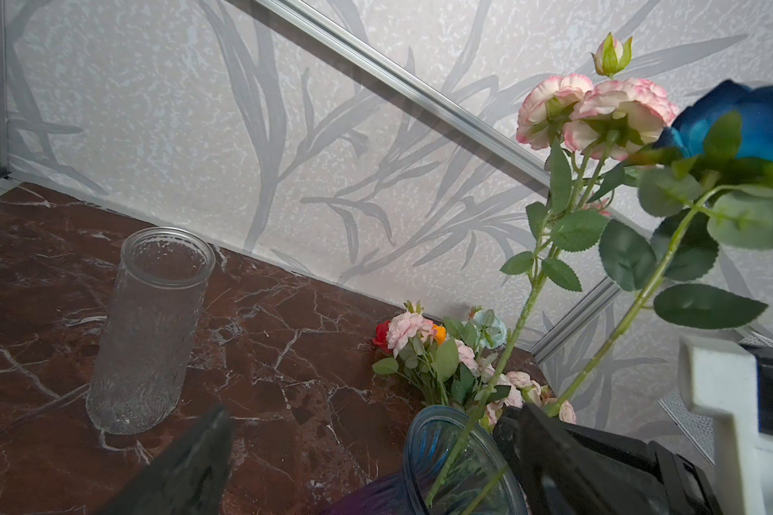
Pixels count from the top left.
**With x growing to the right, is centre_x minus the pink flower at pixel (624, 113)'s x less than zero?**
Yes.

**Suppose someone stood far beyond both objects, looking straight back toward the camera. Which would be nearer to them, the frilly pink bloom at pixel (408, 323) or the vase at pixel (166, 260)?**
The frilly pink bloom.

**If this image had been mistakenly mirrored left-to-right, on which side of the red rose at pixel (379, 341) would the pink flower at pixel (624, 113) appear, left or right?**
Left.

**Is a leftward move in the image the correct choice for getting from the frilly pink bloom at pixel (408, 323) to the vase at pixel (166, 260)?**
Yes.

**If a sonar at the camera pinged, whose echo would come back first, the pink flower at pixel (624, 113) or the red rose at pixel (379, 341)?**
The pink flower.

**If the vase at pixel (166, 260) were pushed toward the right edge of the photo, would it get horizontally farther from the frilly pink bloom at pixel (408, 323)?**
No.

